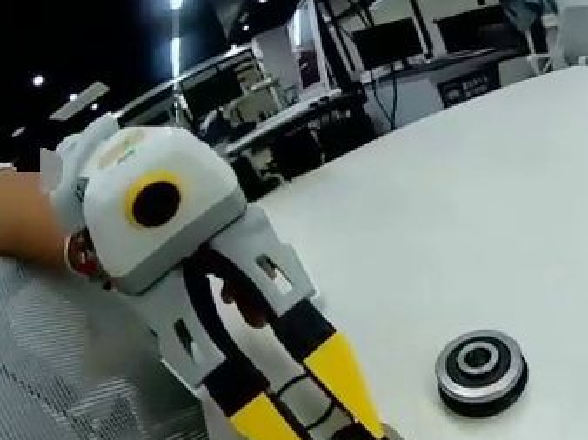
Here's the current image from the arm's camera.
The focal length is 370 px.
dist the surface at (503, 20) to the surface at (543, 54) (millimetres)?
Somewhere around 590 mm.

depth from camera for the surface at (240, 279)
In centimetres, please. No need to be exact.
Depth: 17 cm.

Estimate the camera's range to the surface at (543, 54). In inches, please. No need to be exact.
Roughly 74 in.

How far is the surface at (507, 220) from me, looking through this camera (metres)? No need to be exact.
Depth: 0.27 m.

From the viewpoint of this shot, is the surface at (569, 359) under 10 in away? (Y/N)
Y

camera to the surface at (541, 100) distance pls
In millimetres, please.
It's 568 mm away.

